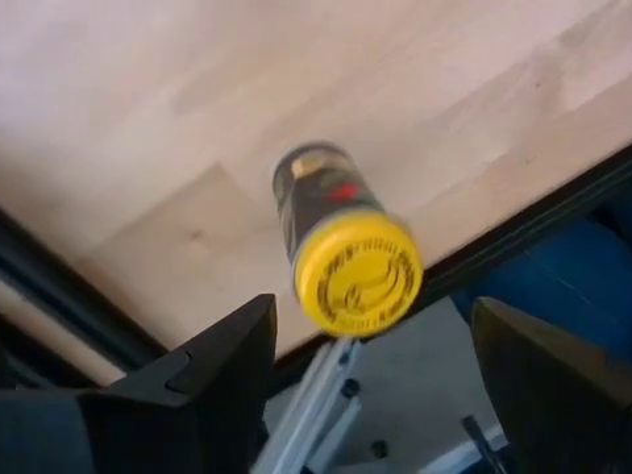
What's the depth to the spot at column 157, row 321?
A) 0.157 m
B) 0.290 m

B) 0.290 m

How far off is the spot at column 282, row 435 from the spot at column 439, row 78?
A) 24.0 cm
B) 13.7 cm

A) 24.0 cm

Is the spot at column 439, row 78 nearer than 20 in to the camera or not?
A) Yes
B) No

A) Yes

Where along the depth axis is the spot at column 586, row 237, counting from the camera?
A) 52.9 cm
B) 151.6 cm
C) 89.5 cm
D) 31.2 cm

A) 52.9 cm

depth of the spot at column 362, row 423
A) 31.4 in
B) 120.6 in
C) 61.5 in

C) 61.5 in

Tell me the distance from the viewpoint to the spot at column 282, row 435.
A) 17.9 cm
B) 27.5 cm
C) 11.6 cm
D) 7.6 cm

B) 27.5 cm

